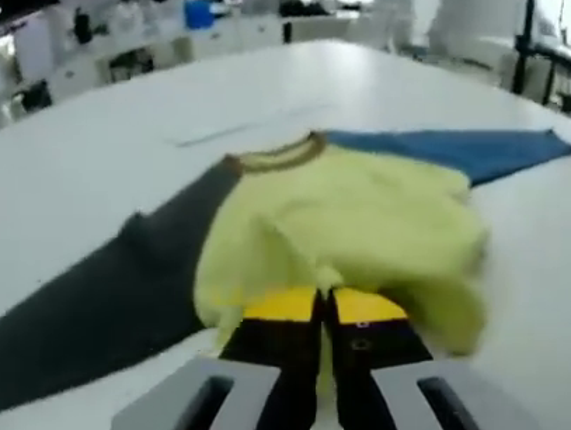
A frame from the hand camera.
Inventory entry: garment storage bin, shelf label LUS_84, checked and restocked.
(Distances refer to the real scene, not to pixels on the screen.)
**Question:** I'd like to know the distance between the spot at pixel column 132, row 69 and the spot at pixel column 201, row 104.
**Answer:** The direct distance between the spot at pixel column 132, row 69 and the spot at pixel column 201, row 104 works out to 448.8 cm.

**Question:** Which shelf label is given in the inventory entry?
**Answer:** The shelf label is LUS_84.

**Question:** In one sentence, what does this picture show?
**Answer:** It shows a gripper handling a multicoloured garment laid out on a white tabletop.

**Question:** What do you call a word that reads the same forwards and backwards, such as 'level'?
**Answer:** A word like that is called a palindrome.

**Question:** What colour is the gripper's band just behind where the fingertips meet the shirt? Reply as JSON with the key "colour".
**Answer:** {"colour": "yellow"}

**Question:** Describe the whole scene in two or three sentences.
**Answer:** A long-sleeved shirt is spread out on a large white surface, with a gripper pinching the fabric near its hem. The background is a blurry, cluttered room with white furniture and assorted items.

